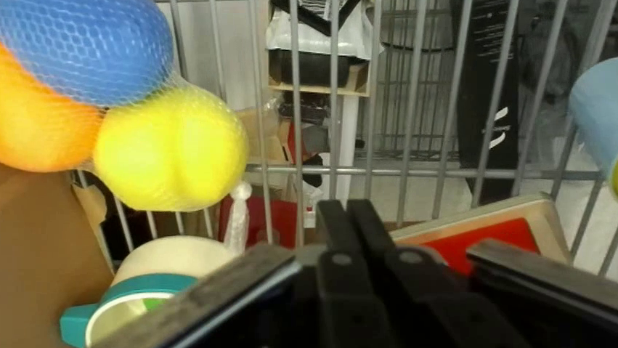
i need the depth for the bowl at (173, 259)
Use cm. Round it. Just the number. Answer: 32
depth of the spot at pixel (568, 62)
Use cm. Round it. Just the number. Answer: 77
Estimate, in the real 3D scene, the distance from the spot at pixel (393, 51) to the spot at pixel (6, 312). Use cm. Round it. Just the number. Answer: 80
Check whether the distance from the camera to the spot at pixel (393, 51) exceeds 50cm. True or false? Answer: true
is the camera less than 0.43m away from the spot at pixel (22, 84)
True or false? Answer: true
